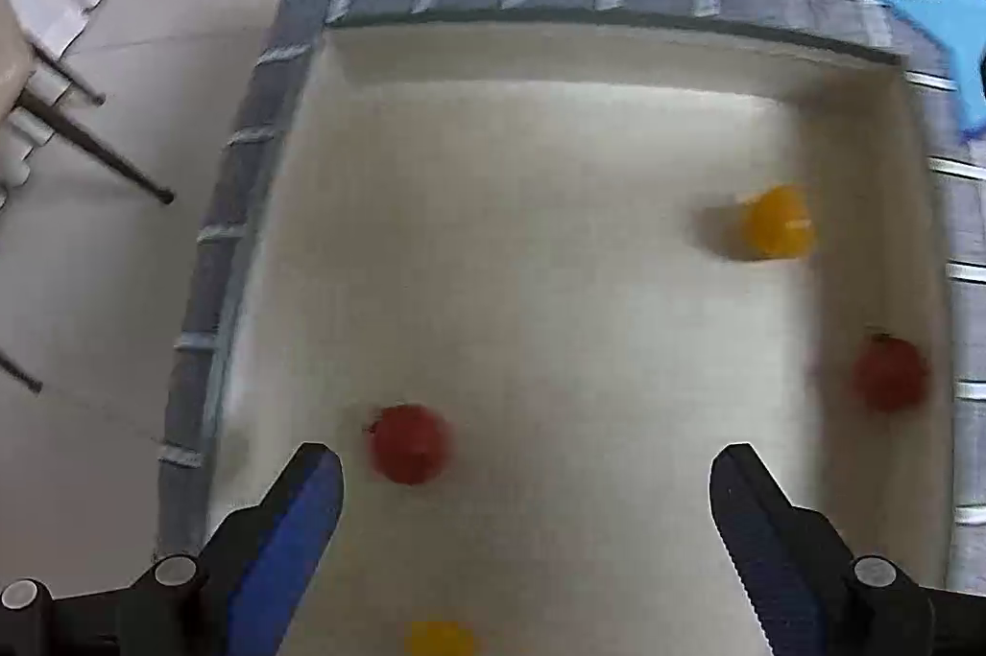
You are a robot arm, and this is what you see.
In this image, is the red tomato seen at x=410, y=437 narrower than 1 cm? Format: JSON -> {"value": false}
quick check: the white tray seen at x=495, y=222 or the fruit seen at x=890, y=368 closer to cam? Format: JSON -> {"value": "fruit"}
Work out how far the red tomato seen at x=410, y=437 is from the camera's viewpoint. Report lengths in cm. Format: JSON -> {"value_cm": 15.0}
